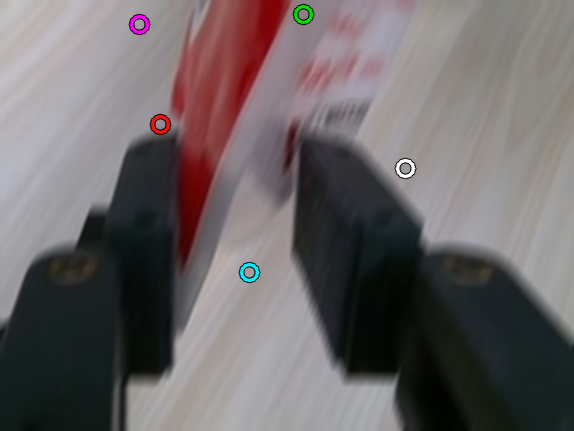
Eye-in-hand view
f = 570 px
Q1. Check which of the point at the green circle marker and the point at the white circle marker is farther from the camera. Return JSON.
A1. {"answer": "point at the white circle marker"}

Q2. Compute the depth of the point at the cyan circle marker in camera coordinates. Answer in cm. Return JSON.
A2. {"answer_cm": 21.2}

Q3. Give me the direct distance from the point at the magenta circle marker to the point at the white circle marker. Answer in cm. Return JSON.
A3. {"answer_cm": 13.2}

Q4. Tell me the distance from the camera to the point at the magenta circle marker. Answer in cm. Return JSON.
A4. {"answer_cm": 24.3}

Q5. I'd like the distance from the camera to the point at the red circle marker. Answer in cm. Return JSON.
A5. {"answer_cm": 22.7}

